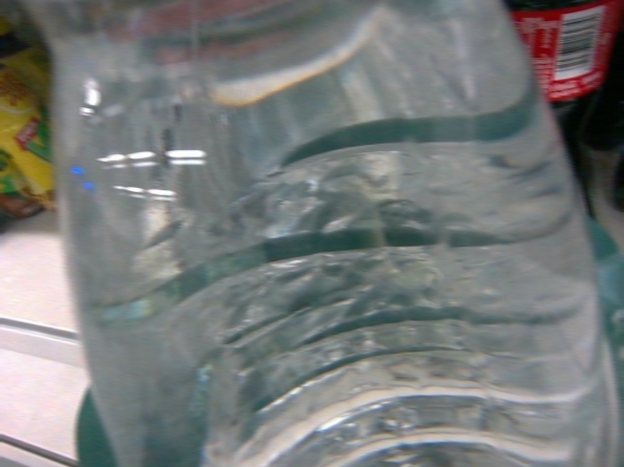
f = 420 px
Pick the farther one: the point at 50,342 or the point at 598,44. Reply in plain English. It would be the point at 50,342.
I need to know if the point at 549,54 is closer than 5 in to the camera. no
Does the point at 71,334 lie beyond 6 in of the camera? yes
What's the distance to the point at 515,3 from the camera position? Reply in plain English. I'd say 9.7 in.
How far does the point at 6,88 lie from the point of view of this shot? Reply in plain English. Depth: 16.5 in.
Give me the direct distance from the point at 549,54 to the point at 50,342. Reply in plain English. Roughly 17.4 in.
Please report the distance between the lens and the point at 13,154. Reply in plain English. It's roughly 17.9 in from the lens.
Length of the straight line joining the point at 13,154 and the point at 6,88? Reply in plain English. The distance is about 2.8 in.
